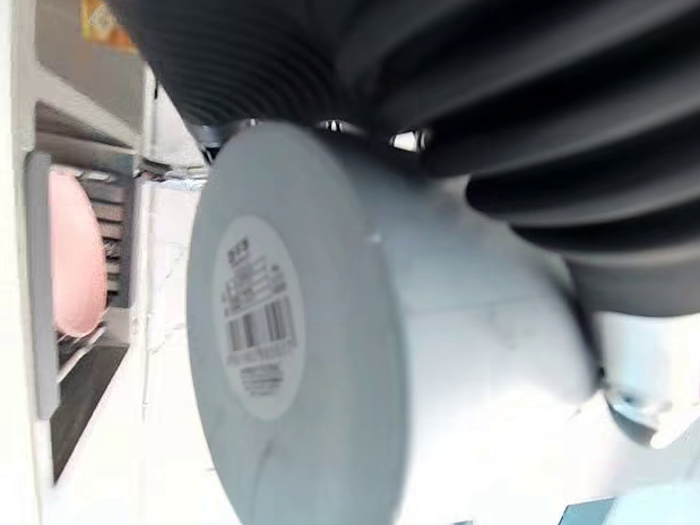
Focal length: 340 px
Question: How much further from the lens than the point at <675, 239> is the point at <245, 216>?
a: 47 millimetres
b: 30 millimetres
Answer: b

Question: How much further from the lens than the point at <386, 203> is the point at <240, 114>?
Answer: 27 millimetres

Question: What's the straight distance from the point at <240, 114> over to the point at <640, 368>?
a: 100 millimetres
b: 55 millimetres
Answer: a

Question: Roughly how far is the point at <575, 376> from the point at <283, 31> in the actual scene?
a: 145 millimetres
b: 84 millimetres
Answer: b

